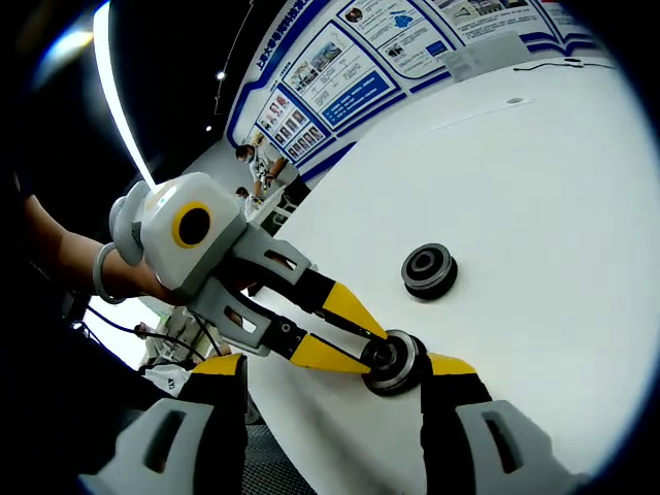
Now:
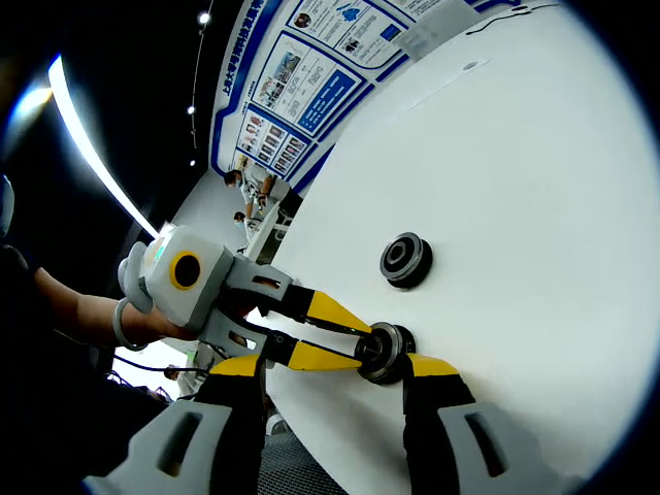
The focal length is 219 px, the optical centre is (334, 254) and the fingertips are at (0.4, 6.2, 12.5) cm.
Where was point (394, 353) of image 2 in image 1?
[409, 365]
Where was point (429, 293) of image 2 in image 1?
[449, 308]
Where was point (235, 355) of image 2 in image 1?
[227, 336]
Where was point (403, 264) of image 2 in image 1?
[429, 275]
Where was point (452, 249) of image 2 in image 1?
[476, 268]
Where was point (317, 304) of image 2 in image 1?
[335, 297]
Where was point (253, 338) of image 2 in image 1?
[253, 320]
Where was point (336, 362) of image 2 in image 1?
[343, 364]
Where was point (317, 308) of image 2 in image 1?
[334, 302]
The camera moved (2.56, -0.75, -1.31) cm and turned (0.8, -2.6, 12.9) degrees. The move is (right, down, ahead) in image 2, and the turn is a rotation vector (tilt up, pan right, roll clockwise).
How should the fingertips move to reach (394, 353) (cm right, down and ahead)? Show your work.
In image 1: (409, 365)
Lens distortion: too large to triangulate
Depth by eye ≈ 12.0 cm
Right of the camera ≈ 3.7 cm
Down from the camera ≈ 6.0 cm
Offset = (right, down, depth) - fingertips = (3.7, 6.0, 12.0) - (0.4, 6.2, 12.5) = (3.3, -0.2, -0.5) cm
Between the fingers? maybe
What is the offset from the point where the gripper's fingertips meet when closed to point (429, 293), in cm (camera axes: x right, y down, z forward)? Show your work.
In image 1: (449, 308)
Lens distortion: too large to triangulate
Depth by eye ≈ 14.4 cm
Right of the camera ≈ 6.8 cm
Down from the camera ≈ 2.7 cm
Offset = (right, down, depth) - fingertips = (6.8, 2.7, 14.4) - (0.4, 6.2, 12.5) = (6.4, -3.5, 1.9) cm
Between the fingers? no
